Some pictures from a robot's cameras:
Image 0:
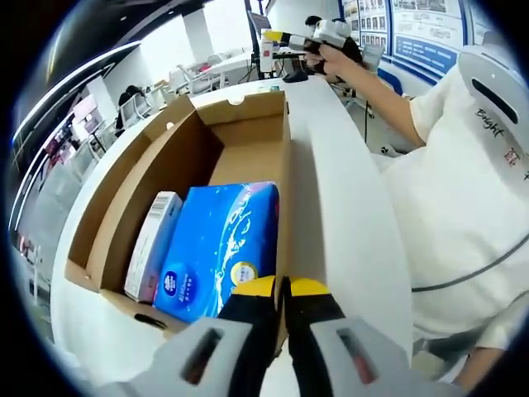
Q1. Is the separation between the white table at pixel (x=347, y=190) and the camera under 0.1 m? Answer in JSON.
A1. {"answer": false}

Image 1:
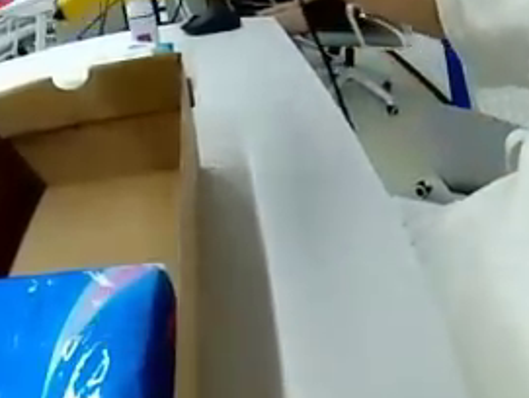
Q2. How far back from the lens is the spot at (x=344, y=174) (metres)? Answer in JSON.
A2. {"answer_m": 0.314}

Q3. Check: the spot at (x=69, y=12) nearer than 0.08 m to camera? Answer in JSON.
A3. {"answer": false}

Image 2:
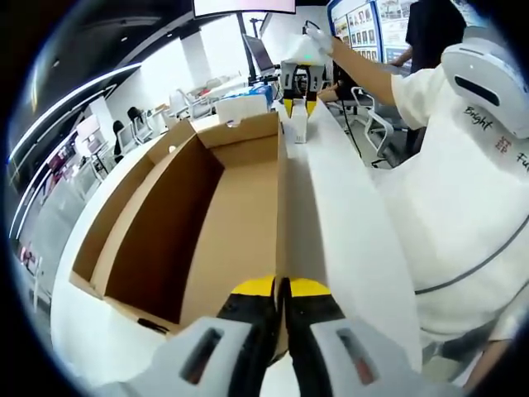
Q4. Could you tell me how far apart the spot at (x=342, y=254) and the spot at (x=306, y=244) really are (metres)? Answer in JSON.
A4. {"answer_m": 0.043}

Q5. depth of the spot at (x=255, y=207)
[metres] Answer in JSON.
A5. {"answer_m": 0.242}

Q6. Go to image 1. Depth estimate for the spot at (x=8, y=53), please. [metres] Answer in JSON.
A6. {"answer_m": 2.378}

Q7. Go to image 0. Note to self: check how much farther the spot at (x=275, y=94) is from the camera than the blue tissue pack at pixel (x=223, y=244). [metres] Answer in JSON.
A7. {"answer_m": 0.098}

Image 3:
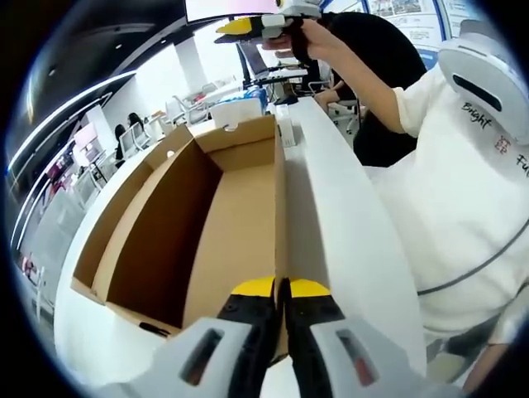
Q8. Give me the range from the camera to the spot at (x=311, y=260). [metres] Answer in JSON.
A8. {"answer_m": 0.178}

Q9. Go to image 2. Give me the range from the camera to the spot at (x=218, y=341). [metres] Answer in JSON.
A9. {"answer_m": 0.044}

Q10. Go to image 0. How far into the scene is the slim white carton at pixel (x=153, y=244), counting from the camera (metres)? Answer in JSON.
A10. {"answer_m": 0.127}

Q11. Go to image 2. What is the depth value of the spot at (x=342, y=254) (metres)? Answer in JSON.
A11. {"answer_m": 0.174}

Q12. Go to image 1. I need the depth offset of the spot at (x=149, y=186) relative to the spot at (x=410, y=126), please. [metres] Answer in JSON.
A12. {"answer_m": -1.600}

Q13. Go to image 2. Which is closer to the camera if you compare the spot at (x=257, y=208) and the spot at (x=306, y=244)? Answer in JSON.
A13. {"answer": "spot at (x=306, y=244)"}

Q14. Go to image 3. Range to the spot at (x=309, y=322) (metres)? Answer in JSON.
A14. {"answer_m": 0.060}

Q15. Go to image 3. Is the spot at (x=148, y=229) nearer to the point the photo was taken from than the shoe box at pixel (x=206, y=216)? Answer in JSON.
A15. {"answer": true}

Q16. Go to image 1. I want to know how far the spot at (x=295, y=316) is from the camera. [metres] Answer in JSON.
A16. {"answer_m": 0.211}

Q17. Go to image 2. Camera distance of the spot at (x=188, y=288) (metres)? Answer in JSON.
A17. {"answer_m": 0.168}

